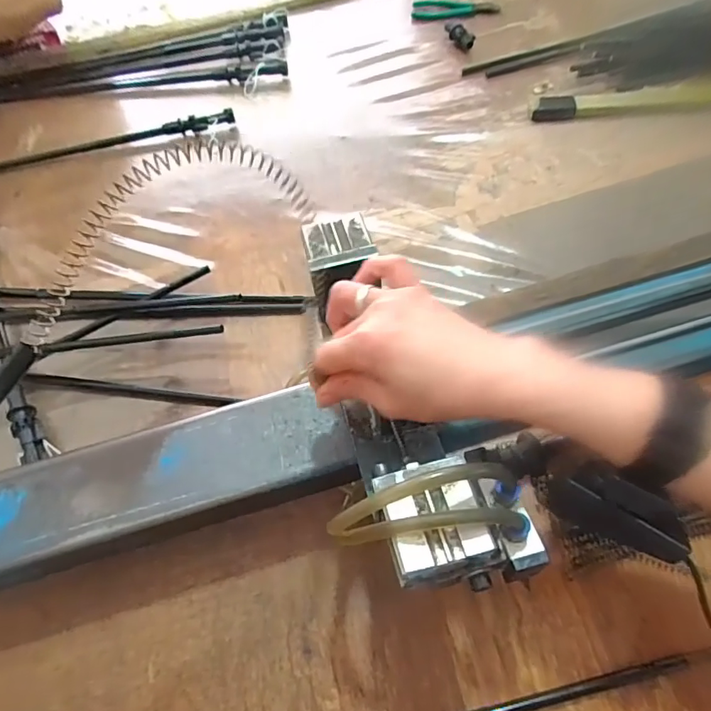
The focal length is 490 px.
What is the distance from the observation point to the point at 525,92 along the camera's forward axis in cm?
71.8

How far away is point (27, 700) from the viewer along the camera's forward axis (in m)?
0.36

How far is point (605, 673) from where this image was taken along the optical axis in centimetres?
35.2

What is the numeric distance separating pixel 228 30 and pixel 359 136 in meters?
0.34

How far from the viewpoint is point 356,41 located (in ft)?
2.63

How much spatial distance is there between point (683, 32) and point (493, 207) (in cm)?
44.7

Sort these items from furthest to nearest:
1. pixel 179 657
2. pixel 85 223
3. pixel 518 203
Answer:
pixel 85 223 > pixel 518 203 > pixel 179 657

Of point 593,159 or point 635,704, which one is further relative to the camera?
point 593,159

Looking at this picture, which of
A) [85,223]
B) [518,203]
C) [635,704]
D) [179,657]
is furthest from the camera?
[85,223]

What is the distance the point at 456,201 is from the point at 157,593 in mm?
534

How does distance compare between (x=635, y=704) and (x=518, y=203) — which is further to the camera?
(x=518, y=203)

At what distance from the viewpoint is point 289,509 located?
423 millimetres

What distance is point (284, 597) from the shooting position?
394 mm

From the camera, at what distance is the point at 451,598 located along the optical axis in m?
0.38

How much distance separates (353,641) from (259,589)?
0.282ft

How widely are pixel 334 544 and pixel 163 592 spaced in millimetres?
145

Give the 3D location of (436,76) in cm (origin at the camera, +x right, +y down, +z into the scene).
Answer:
(12.6, -43.4, 76.7)

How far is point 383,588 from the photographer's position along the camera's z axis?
0.39 meters

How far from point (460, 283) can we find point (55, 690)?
0.50 metres

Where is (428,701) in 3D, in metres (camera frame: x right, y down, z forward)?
(0.052, 0.248, 0.353)

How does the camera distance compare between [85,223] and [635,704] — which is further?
[85,223]

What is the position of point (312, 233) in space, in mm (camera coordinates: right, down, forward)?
(-35, -97, 395)

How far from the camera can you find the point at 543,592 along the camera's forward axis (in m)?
0.38
